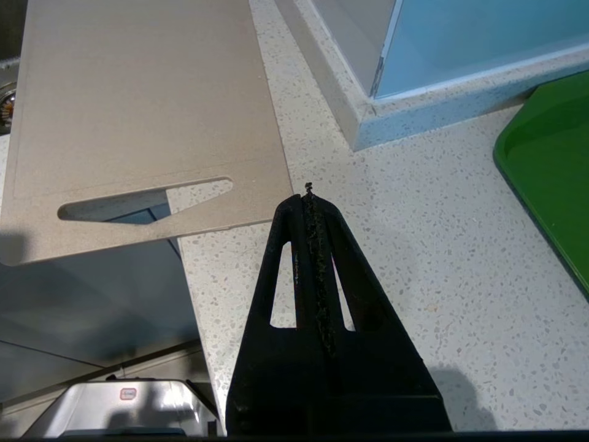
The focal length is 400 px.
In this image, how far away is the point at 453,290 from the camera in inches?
11.94

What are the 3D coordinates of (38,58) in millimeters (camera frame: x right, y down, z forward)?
(-266, -169, 390)

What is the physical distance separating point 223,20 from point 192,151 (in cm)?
16.5

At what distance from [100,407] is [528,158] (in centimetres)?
88.5

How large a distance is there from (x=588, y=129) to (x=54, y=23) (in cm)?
54.4

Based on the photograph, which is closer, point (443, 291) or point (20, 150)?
point (443, 291)

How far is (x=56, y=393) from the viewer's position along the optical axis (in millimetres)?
1037

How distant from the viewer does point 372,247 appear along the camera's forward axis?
0.32 metres

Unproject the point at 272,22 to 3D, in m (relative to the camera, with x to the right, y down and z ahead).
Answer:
(-0.025, -0.208, 0.413)

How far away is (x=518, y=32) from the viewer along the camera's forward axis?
0.31m

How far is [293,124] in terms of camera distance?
0.36 m

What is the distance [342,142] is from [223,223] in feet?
0.42

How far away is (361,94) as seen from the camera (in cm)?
32.2

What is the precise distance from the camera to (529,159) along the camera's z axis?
1.171 feet

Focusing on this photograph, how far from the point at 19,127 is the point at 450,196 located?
39.6 centimetres

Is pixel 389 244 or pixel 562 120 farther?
pixel 562 120

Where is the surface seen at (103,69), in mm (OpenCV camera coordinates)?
(-194, -153, 385)

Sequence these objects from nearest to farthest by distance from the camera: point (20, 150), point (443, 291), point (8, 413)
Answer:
point (443, 291), point (20, 150), point (8, 413)

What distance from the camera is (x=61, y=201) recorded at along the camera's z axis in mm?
325

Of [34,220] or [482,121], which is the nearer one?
[34,220]

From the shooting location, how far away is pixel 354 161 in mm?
349

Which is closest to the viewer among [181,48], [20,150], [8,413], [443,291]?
[443,291]

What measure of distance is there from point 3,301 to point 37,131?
22.5cm
